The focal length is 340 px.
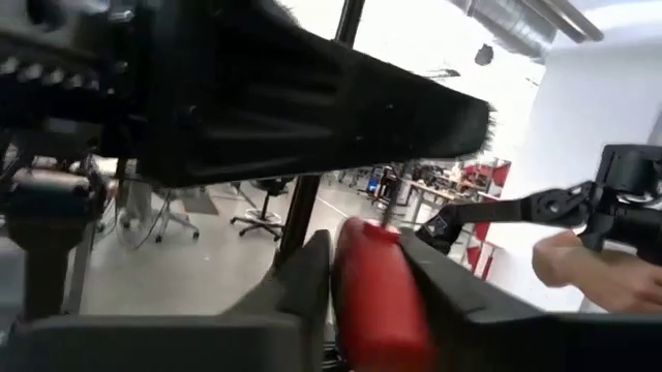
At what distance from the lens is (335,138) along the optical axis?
9.0 centimetres

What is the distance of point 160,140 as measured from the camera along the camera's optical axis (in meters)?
0.088

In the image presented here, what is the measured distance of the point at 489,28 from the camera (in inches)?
139.83

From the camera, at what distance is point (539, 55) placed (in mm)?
3520

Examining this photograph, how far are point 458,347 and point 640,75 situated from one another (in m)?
3.817

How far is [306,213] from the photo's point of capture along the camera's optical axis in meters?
0.625

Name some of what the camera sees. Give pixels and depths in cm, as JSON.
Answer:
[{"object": "red-handled screwdriver", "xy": [378, 301], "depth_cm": 7.1}]

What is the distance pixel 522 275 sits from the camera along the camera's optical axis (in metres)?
3.174

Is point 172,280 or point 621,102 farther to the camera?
point 621,102

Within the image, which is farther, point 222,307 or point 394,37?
point 394,37

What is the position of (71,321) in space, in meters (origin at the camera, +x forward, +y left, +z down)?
(0.035, 0.028, 0.014)

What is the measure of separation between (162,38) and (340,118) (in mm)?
48

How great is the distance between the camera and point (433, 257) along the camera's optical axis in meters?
0.083

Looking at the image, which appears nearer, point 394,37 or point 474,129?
point 474,129

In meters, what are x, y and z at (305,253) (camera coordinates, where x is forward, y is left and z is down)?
(0.086, 0.007, 0.017)

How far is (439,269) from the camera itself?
7.7 centimetres

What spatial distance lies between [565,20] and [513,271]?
2.448m

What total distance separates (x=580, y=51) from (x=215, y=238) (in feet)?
12.858
